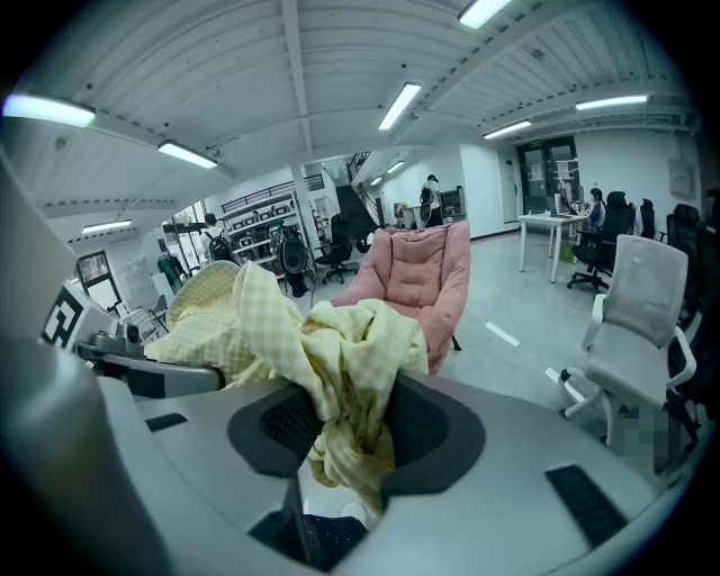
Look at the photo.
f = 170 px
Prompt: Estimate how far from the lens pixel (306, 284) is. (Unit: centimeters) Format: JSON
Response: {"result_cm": 320.8}

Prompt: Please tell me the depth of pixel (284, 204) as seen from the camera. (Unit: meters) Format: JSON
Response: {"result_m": 3.301}

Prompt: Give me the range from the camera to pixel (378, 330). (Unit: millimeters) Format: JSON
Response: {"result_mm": 94}

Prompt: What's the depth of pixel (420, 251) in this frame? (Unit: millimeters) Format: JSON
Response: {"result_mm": 1020}

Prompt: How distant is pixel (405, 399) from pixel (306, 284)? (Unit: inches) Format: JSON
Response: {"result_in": 129.6}

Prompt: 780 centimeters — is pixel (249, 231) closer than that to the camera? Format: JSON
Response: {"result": true}

